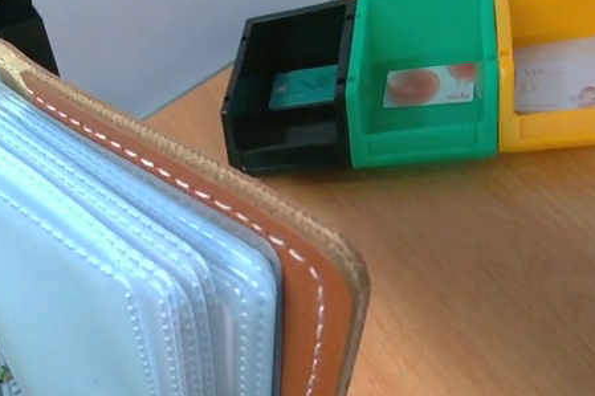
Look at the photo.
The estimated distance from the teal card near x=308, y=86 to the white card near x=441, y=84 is fourteen centimetres.
